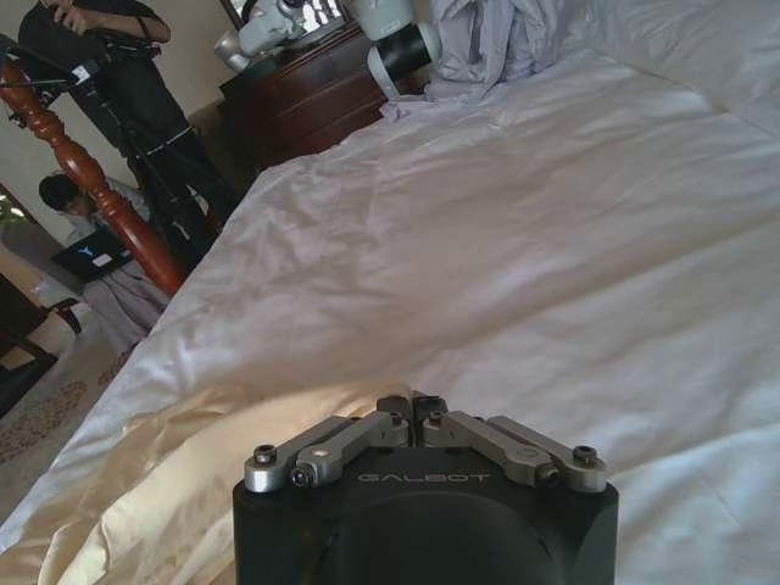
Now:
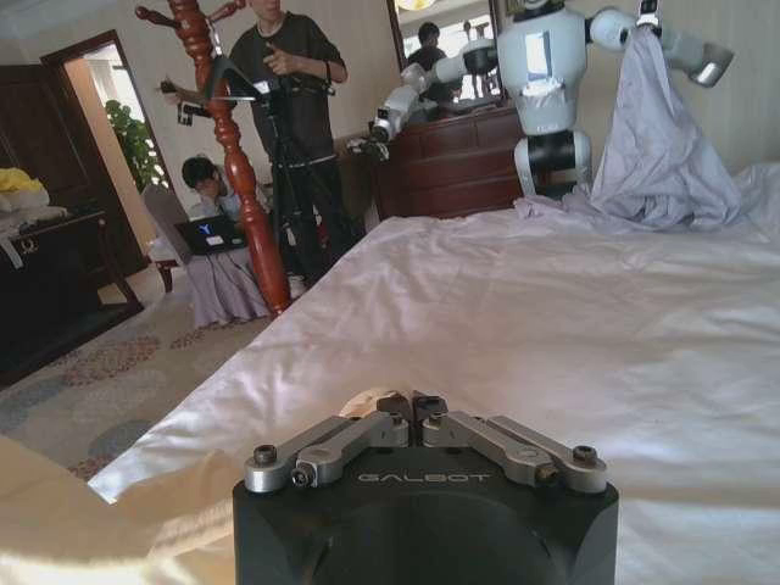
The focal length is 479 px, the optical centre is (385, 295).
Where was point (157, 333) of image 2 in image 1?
[80, 376]
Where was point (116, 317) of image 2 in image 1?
[29, 378]
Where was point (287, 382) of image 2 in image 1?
[191, 349]
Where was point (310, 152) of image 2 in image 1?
[165, 133]
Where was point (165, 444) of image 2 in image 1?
[77, 457]
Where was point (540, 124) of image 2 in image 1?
[383, 26]
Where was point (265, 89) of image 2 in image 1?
[83, 75]
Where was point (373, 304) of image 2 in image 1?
[265, 248]
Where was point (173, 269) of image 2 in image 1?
[74, 308]
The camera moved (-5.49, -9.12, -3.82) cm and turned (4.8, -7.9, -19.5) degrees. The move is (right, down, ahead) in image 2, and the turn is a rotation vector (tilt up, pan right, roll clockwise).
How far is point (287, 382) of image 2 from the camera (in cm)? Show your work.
Match in image 1: (191, 349)
Lens distortion: small
With the camera's turn undone = (191, 349) rotated by (-4.8, 7.9, 19.5) degrees = (249, 331)
Shift in y = 331 − 382 = -51 px
Pixels from centre = 331 − 295 = 36 px
Depth = (focal length × move down − pixels from centre × move ahead) / shift = (479 × (-9.12) − 36 × (-3.82)) / (-51) = (-4368.48 − (-137.52)) / (-51) = -4230.96 / (-51) = 83.0 cm
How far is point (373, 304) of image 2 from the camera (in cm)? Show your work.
Match in image 1: (265, 248)
Lens distortion: small
With the camera's turn undone = (265, 248) rotated by (-4.8, 7.9, 19.5) degrees = (348, 263)
Shift in y = 263 − 304 = -41 px
Pixels from centre = 263 − 295 = -32 px
Depth = (focal length × move down − pixels from centre × move ahead) / shift = (479 × (-9.12) − (-32) × (-3.82)) / (-41) = (-4368.48 − 122.24) / (-41) = -4490.72 / (-41) = 109.5 cm
